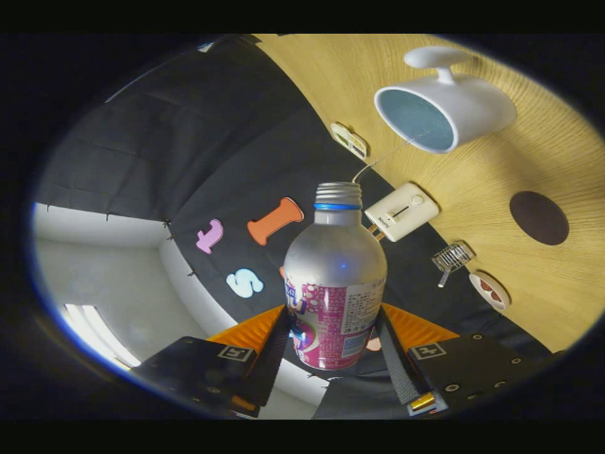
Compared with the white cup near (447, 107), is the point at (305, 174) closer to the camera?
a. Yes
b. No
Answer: b
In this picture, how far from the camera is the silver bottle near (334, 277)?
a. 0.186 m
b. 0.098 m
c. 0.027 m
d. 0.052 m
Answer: b
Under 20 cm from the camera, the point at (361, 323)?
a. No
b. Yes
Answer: b
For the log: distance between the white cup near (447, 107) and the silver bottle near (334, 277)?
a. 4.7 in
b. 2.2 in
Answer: a
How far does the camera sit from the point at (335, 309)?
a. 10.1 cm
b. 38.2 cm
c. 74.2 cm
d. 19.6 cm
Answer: a
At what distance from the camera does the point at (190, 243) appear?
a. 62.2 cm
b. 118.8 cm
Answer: b
